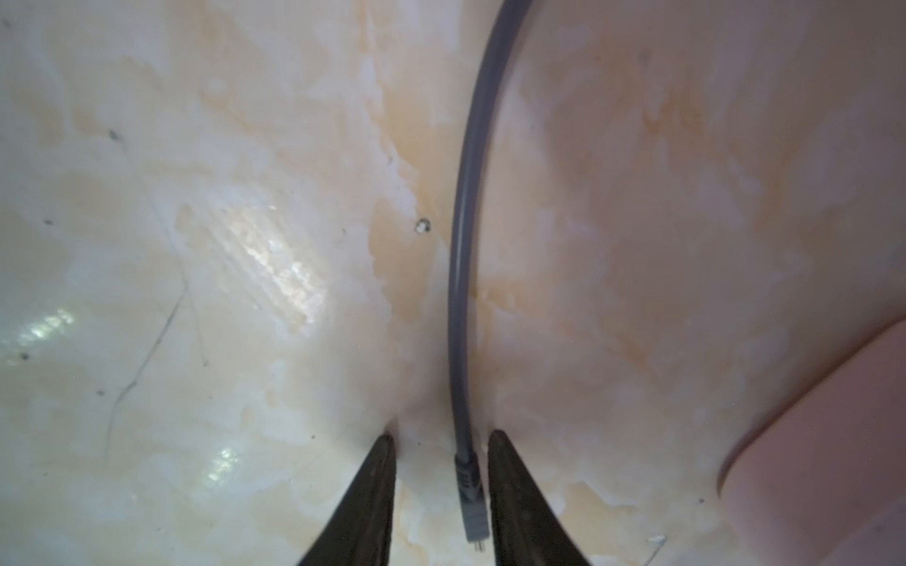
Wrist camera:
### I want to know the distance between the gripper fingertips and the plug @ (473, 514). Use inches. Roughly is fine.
1 inch

